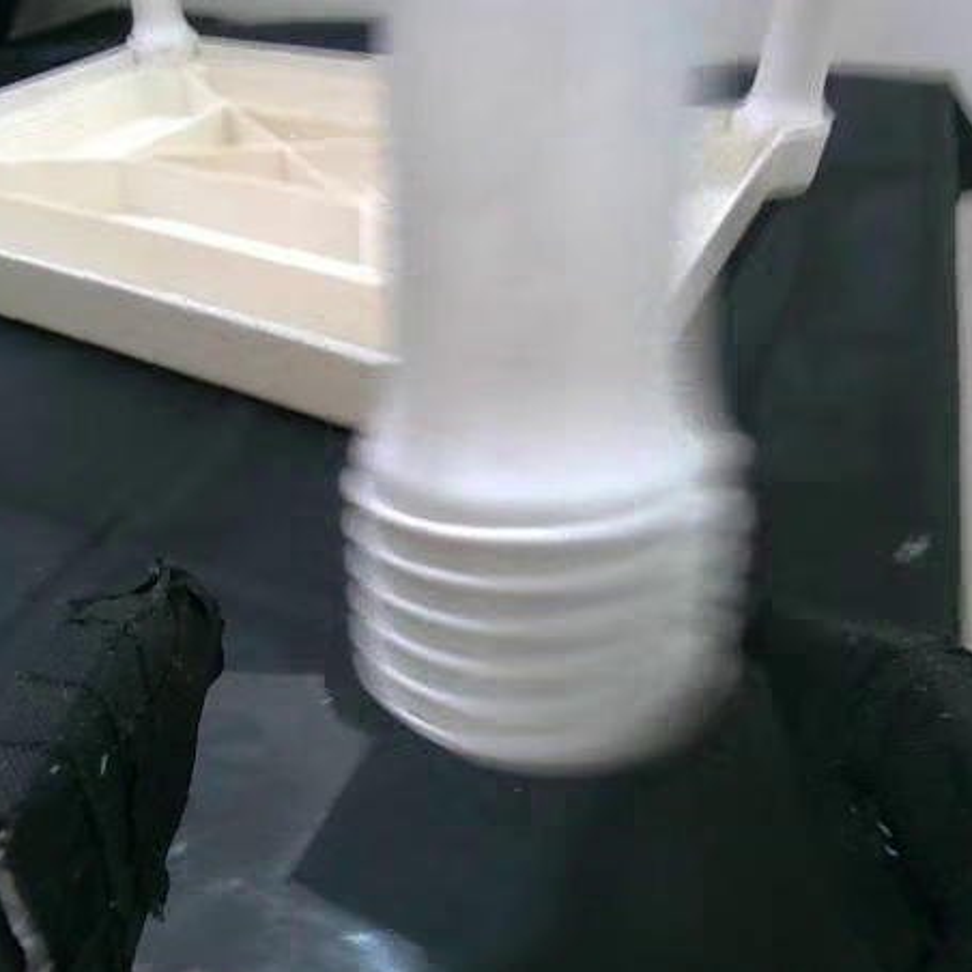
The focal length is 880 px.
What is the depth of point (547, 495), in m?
0.10
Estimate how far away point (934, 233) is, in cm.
46.3
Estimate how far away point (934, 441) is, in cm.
32.6
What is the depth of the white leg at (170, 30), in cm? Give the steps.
Physical size ≈ 4.4 cm
Opposite edges: (132, 30), (192, 30)
Apparent size = 192 - 132 = 60 px
Distance = focal length * physical size / apparent size = 880 * 4.4 / 60 = 64.5 cm
